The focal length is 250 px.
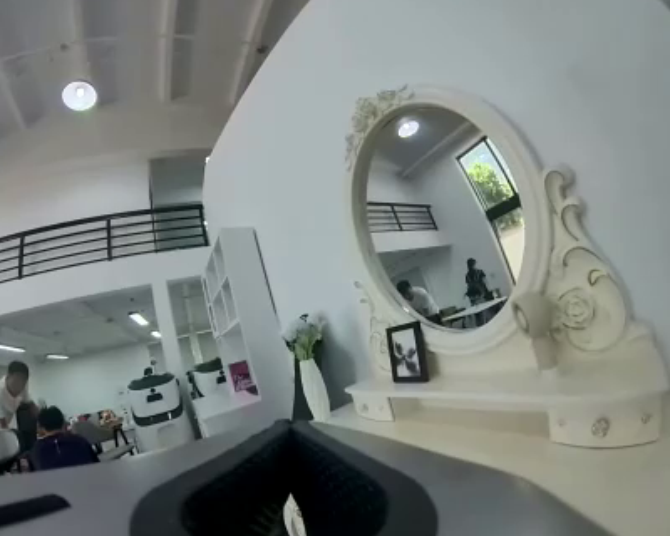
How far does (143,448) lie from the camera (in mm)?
1682

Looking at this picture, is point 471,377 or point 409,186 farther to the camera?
point 409,186

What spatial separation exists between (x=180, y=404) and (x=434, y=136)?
3083 mm

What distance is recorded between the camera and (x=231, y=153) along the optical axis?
2119 millimetres

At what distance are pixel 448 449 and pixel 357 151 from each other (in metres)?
0.799

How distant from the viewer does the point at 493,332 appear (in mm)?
502

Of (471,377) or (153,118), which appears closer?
(471,377)

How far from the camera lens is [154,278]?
10.482ft

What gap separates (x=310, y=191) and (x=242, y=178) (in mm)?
1098

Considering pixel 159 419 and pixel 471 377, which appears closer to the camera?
pixel 471 377

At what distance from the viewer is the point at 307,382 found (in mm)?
792

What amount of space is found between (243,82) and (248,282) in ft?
16.553

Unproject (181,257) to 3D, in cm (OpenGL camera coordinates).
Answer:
(-237.5, 22.4, -352.8)

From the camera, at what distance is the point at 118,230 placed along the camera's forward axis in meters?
3.290

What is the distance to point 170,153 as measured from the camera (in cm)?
418.1

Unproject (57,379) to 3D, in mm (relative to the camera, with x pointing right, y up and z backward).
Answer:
(-6225, -2373, -3321)

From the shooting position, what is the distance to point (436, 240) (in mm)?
648

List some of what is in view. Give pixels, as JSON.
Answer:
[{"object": "tabletop", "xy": [588, 468]}]
